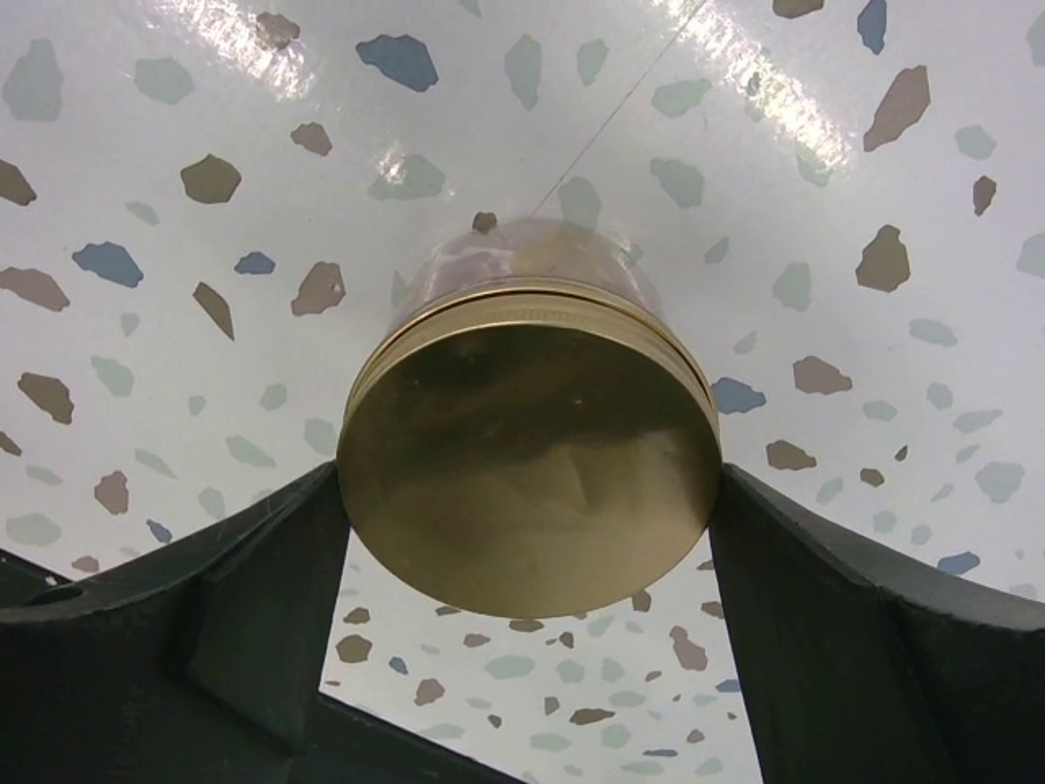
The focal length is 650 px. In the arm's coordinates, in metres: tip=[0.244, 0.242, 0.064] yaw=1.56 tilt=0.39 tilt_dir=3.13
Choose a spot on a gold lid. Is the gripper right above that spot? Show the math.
Gold lid: pixel (531, 458)
Going straight down, the gripper lands at: (529, 479)
Offset right in the picture ≈ 0.000 m
Offset up in the picture ≈ 0.015 m
Picture right, in the arm's axes = (cos(yaw), sin(yaw)) = (cos(1.56), sin(1.56)) = (0.011, 1.000)
Picture up, in the arm's axes = (-sin(yaw), cos(yaw)) = (-1.000, 0.011)
Move = offset right × picture right + offset up × picture up = 0.000 × (0.011, 1.000) + 0.015 × (-1.000, 0.011) = (-0.015, 0.000) m
Goal = tip + move = (0.244, 0.242) + (-0.015, 0.000) = (0.229, 0.242) m
Distance to move = √((-0.015)² + 0.000²) = 0.015 m
Lined up (within 0.02 m)? 0.015 < 0.02, so yes
